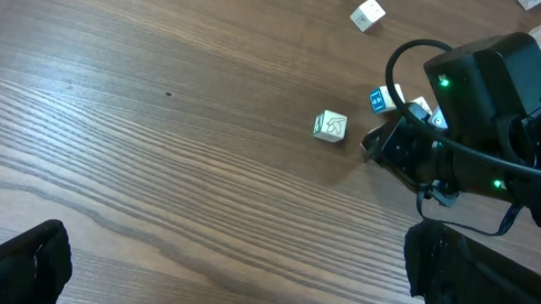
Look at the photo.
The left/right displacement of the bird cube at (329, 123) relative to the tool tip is 0.104 meters to the right.
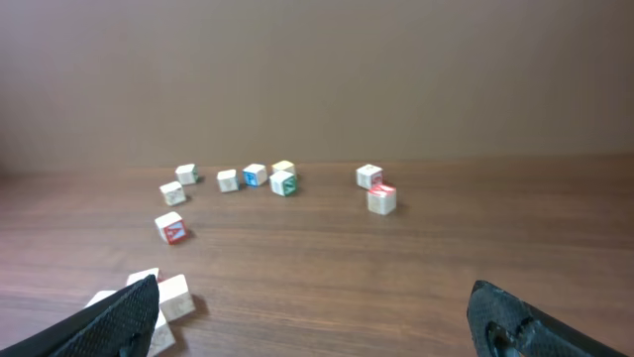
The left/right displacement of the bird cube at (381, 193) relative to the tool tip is 0.092 meters to the right.
